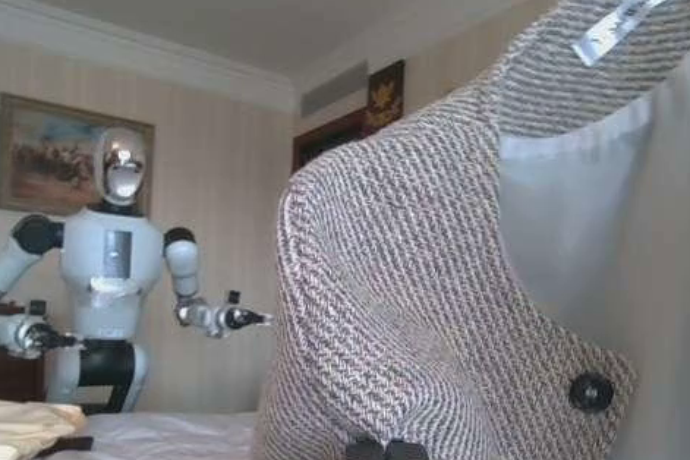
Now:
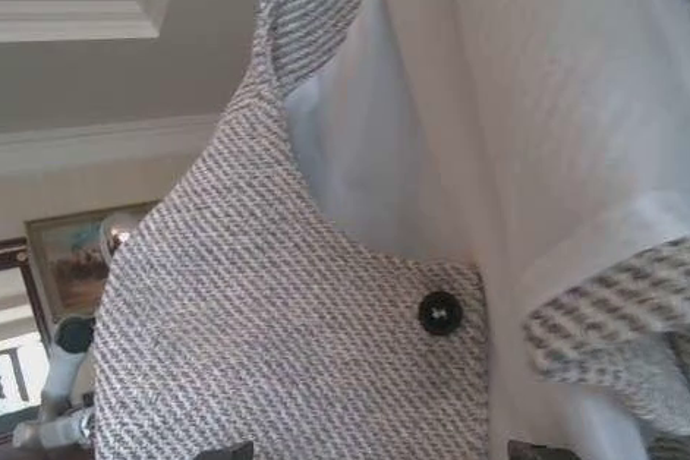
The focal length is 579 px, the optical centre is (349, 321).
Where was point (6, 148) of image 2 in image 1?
[6, 9]
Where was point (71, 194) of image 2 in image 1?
[60, 83]
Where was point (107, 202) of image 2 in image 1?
[96, 107]
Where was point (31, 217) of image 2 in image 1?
[10, 91]
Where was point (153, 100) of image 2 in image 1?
[179, 24]
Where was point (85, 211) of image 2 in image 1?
[70, 107]
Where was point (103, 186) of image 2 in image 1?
[96, 89]
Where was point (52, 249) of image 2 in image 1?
[20, 131]
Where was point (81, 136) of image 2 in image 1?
[91, 30]
